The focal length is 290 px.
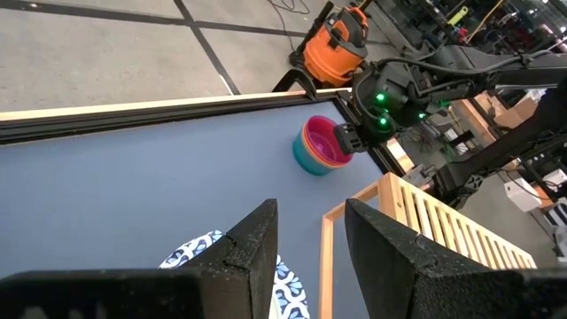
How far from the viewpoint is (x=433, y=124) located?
122.66 inches

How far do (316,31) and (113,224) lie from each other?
2.648 m

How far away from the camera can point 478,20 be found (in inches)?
157.19

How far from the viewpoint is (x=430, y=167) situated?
0.878 metres

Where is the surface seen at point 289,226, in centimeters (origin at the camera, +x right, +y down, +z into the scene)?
(0.6, 11.0, 49.9)

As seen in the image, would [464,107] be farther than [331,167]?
Yes

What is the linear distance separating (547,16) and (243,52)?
3994 mm

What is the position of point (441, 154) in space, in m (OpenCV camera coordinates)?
(1.554, -0.081, 2.851)

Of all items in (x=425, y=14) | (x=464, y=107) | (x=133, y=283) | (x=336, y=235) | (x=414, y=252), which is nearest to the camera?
(x=133, y=283)

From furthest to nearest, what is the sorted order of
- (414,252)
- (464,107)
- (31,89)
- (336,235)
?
(464,107), (31,89), (336,235), (414,252)

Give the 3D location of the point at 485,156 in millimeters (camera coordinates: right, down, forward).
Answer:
(416, -13, 591)

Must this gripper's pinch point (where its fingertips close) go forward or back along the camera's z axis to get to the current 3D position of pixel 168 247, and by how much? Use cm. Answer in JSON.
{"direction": "forward", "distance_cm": 26.3}

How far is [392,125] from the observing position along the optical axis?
48.9cm

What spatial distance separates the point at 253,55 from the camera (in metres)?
2.396

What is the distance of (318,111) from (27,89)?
1.302 metres

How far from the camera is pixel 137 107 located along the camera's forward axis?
444 mm

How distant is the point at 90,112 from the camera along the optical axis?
15.62 inches

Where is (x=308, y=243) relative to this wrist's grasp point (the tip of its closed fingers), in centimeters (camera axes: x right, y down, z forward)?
(2.9, 12.1, 39.2)

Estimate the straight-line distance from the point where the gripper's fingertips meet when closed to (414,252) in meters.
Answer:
0.049

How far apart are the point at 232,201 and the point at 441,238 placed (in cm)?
32.4

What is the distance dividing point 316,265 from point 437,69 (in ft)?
1.183

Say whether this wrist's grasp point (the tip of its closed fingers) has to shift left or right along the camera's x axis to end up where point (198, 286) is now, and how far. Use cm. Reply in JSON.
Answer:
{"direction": "left", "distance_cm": 2.1}

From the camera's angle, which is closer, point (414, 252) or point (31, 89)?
point (414, 252)

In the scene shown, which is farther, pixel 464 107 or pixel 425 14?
pixel 425 14

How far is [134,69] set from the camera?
160.8cm

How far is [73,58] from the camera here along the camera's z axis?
1.434 m

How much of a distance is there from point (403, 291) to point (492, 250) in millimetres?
558
